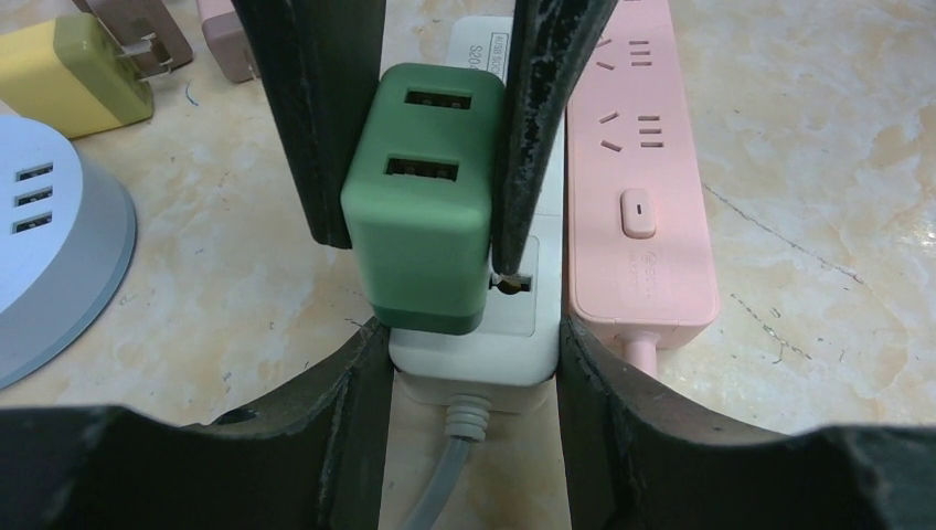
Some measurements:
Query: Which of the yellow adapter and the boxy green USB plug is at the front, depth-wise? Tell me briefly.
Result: The boxy green USB plug.
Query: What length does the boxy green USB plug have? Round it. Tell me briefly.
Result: Approximately 5 cm.
